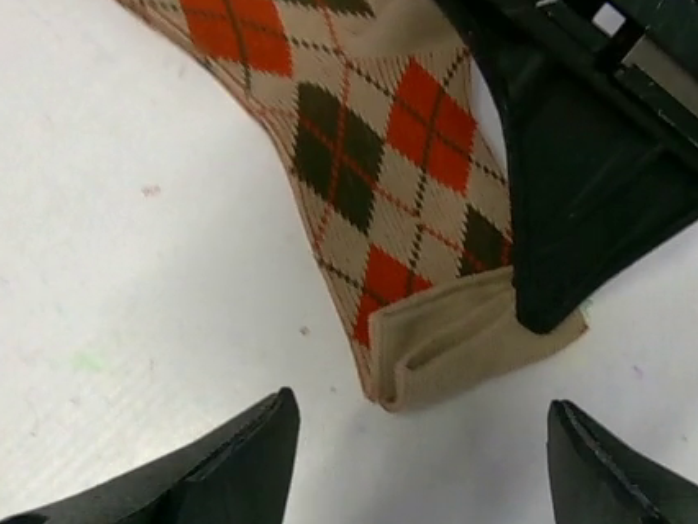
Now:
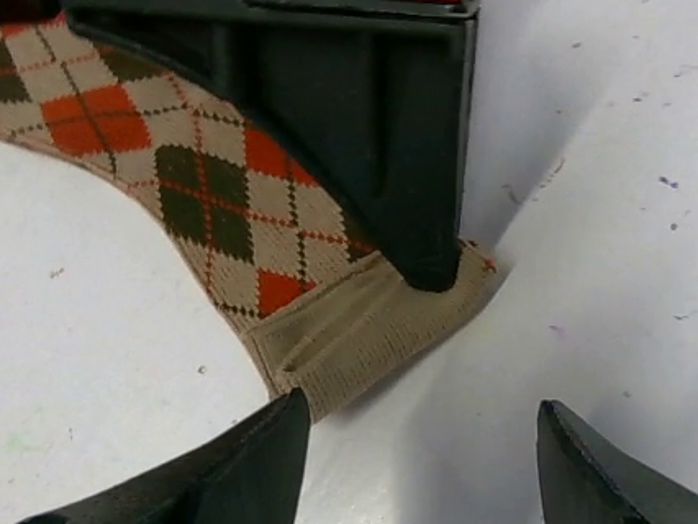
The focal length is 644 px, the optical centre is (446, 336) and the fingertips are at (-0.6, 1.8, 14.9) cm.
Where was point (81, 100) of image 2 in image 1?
out of view
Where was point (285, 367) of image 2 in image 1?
[407, 363]
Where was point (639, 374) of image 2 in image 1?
[696, 423]
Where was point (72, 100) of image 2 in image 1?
out of view
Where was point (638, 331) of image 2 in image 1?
out of view
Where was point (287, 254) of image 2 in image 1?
[402, 240]
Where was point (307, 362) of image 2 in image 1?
[424, 363]
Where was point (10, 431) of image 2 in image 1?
[79, 348]
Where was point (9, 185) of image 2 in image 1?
[112, 65]
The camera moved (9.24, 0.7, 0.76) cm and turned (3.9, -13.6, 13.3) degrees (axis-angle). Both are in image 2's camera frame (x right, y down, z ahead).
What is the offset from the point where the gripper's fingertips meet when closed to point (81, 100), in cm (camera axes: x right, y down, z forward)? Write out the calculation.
Same point in image 1: out of view, so can't triangulate
Estimated depth ≈ 25.9 cm
Right of the camera ≈ -14.9 cm
Down from the camera ≈ -9.6 cm
Offset = (right, down, depth) − fingertips = (-14.9, -9.6, 25.9) − (-0.6, 1.8, 14.9) = (-14.3, -11.4, 11.0) cm
Between the fingers? no
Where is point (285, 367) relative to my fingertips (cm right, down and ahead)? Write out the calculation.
Same point in image 1: (407, 363)
Lens distortion: small
Corrected for the turn = (407, 363) rotated by (-3.9, 13.6, -13.3) degrees = (573, 398)
Disparity in x = 573 − 285 = 288 px
Pixels from centre = 573 − 446 = 127 px
Depth = (focal length × move right − pixels from centre × move ahead) / disparity = (644 × 9.24 − 127 × 0.76) / 288 = (5950.56 − 96.52) / 288 = 5854.04 / 288 = 20.3 cm
Right of the camera = (x − centre x) × depth / focal length = (285 − 446) × 20.3 / 644 = -5.1 cm
Down from the camera = (y − centre y) × depth / focal length = (367 − 336) × 20.3 / 644 = 1.0 cm
Offset = (right, down, depth) − fingertips = (-5.1, 1.0, 20.3) − (-0.6, 1.8, 14.9) = (-4.5, -0.8, 5.4) cm
Between the fingers? no
